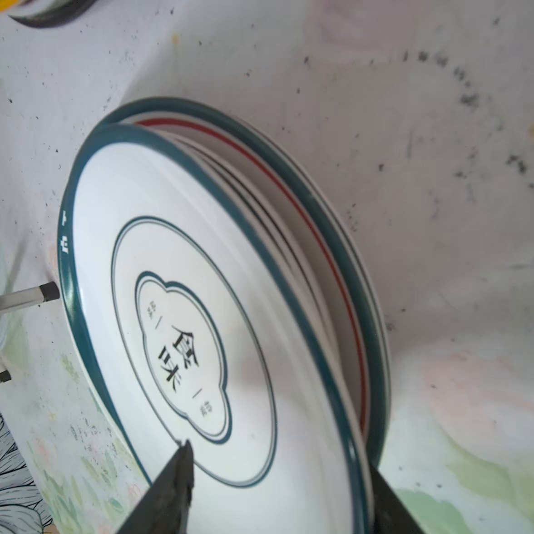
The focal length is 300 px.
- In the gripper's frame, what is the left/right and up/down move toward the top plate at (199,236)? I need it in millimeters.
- Move the gripper 21 millimeters to the left and 57 millimeters up.
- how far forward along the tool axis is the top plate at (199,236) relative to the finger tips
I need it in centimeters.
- Around 3.4 centimeters to go.
